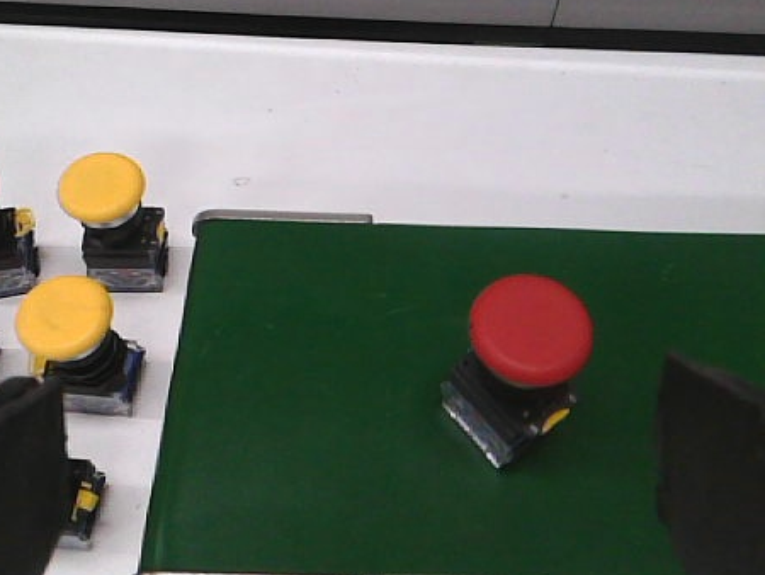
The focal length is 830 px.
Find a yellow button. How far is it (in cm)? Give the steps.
Position in the image: (62, 322)
Endpoints: (31, 350), (99, 283)
Span in the image = √((99 - 31)² + (350 - 283)²) = 95 px
Real span ≈ 3.6 cm
Distance from the camera = focal length · real span / span in the image = 830 · 3.6 / 95 = 31.5 cm
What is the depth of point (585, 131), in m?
0.49
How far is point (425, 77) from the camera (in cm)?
51.5
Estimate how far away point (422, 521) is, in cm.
29.4
